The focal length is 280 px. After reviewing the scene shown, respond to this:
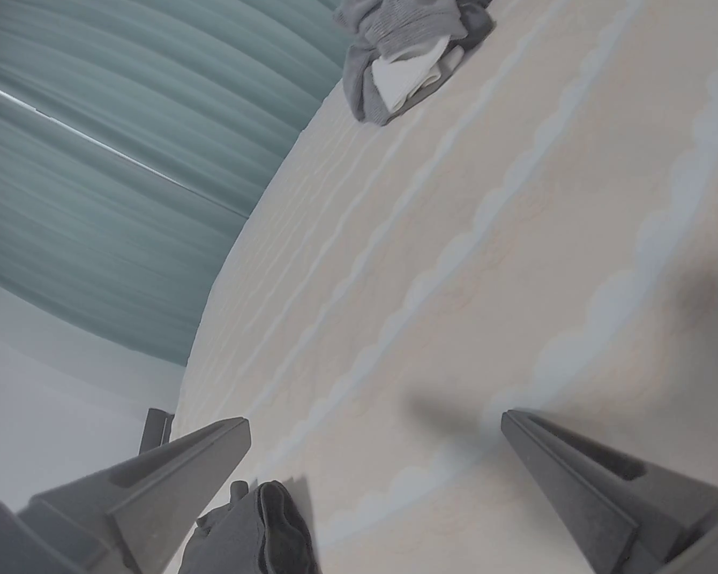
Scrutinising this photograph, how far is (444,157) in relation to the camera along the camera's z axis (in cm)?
17.9

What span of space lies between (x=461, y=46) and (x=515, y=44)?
0.221ft

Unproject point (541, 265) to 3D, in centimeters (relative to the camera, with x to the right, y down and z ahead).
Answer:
(7.4, -0.9, 9.9)

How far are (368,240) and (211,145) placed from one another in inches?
59.60

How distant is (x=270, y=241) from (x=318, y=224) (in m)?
0.253

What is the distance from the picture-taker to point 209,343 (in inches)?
29.01

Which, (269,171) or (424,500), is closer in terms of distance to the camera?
(424,500)

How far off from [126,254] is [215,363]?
5.322 feet

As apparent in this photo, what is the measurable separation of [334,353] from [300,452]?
7.8cm

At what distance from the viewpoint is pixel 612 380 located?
0.213ft

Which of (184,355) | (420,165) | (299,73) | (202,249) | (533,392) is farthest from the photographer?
(184,355)

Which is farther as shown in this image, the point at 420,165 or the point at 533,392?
the point at 420,165

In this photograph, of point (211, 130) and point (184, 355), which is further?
point (184, 355)

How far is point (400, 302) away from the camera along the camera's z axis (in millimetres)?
162

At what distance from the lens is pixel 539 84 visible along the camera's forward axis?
0.127 metres

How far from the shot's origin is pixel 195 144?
1261mm

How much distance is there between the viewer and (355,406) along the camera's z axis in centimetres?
15.8

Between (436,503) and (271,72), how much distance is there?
5.299 feet

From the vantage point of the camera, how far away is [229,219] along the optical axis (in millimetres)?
1573

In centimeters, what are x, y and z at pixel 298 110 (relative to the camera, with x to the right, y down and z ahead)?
(-32.1, -91.2, 127.5)

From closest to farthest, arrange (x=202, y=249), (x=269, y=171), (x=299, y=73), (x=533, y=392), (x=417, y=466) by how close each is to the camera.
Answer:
(x=533, y=392)
(x=417, y=466)
(x=299, y=73)
(x=269, y=171)
(x=202, y=249)

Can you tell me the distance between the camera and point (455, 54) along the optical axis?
0.685 ft

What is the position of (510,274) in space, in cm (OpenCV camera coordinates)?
(6.5, -0.5, 11.0)
